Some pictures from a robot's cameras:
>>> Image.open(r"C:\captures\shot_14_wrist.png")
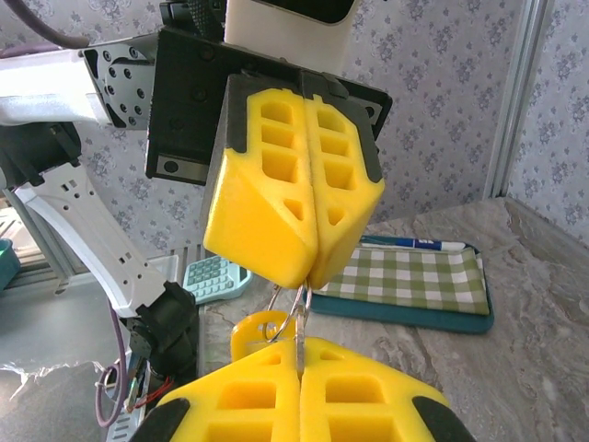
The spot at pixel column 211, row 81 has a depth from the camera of 0.134 m.
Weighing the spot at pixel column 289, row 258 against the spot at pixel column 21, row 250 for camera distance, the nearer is the spot at pixel column 289, row 258.
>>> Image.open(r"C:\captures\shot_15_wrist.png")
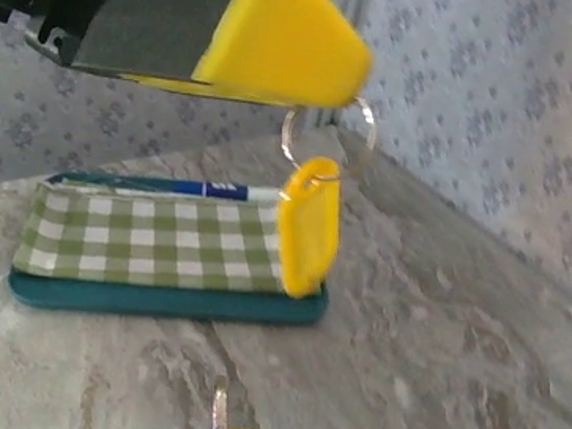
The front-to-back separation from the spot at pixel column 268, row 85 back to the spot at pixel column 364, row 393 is 0.391 m.
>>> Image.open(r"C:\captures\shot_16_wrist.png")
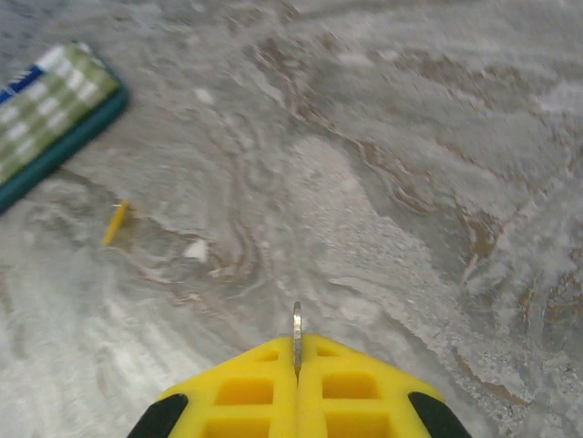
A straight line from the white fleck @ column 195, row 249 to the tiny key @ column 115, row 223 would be 0.094 m long.
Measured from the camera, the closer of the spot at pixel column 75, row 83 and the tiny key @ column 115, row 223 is the tiny key @ column 115, row 223.
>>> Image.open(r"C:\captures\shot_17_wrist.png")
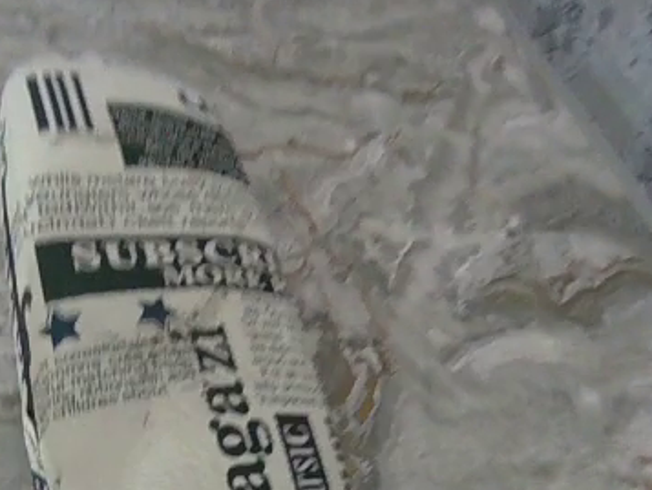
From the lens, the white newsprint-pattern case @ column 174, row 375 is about 0.136 m away.
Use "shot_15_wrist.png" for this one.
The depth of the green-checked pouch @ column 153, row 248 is 0.628 m.
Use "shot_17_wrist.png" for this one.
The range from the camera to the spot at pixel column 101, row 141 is 0.172 m.
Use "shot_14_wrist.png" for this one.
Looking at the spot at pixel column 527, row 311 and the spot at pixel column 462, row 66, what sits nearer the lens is the spot at pixel column 527, row 311.
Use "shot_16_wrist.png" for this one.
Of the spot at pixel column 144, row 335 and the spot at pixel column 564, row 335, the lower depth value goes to the spot at pixel column 564, row 335.
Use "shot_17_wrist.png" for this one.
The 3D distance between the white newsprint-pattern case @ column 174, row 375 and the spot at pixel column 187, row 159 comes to 0.064 m.
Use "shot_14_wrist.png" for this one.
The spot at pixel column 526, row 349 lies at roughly 0.512 m from the camera.
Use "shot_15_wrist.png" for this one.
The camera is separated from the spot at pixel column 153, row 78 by 0.143 m.
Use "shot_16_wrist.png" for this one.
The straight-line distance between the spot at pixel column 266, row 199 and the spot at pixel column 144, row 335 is 0.134 m.
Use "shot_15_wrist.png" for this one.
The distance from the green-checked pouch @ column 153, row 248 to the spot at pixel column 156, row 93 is 0.274 m.
